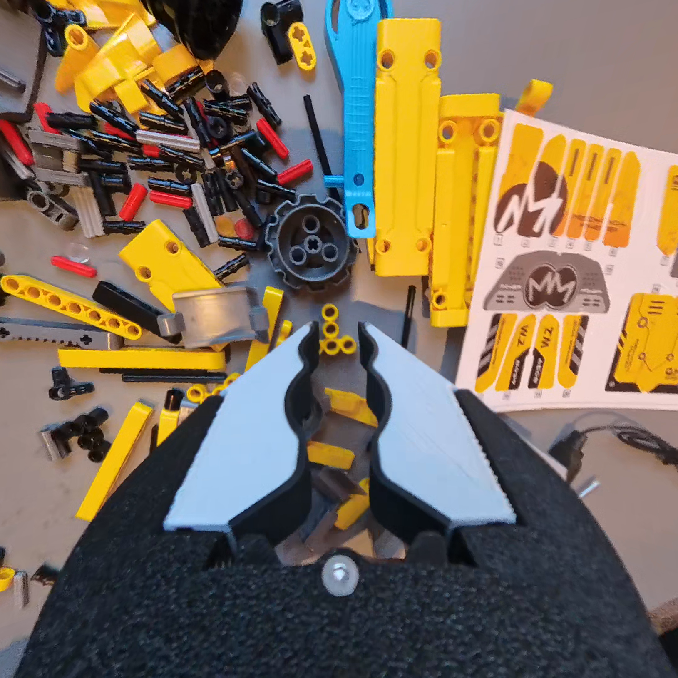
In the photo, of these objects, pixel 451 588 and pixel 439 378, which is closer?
pixel 451 588

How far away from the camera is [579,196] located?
154 mm

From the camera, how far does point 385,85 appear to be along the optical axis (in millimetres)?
131

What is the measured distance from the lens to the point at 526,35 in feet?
0.484

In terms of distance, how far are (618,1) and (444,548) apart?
222 mm

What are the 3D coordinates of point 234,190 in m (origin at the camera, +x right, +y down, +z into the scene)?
(-0.043, -0.061, 0.146)

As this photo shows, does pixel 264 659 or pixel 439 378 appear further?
pixel 439 378

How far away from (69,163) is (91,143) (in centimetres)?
1.2

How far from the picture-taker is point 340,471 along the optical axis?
0.543 ft

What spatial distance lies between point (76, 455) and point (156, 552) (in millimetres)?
151

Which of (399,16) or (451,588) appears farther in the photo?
(399,16)

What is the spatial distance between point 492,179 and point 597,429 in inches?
5.66

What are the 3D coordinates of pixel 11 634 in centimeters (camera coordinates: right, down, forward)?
(-18.9, 17.1, 18.5)

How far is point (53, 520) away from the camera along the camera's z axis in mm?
173

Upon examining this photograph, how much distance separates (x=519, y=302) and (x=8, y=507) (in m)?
0.275

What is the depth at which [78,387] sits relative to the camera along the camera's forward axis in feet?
0.512

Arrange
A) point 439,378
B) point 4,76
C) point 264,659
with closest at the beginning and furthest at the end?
point 264,659
point 439,378
point 4,76

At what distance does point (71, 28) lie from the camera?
0.127 meters

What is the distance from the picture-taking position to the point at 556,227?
6.09 inches

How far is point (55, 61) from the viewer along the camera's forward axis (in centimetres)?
13.5

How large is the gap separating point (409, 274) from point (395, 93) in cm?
6.6

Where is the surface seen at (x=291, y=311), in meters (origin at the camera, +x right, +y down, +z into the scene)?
(-0.022, -0.012, 0.162)

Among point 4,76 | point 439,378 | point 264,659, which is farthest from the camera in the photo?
point 4,76
